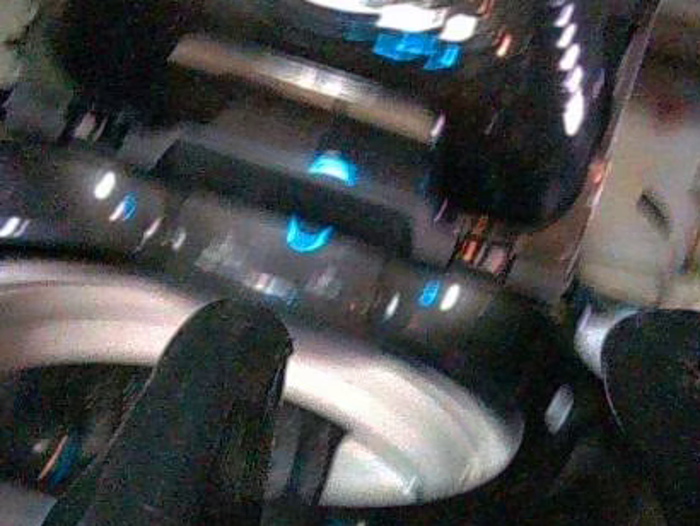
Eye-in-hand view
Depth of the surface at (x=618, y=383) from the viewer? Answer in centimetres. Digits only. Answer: 9.4
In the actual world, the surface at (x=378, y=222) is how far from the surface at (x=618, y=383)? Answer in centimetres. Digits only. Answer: 45.3
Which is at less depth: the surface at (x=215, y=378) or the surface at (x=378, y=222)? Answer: surface at (x=215, y=378)
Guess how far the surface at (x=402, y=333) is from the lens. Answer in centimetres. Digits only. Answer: 53.6
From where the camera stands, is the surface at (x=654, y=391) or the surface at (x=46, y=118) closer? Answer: surface at (x=654, y=391)
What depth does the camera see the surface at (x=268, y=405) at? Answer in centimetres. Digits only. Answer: 7.5
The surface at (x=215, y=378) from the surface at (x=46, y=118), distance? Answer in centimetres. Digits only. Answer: 53.3
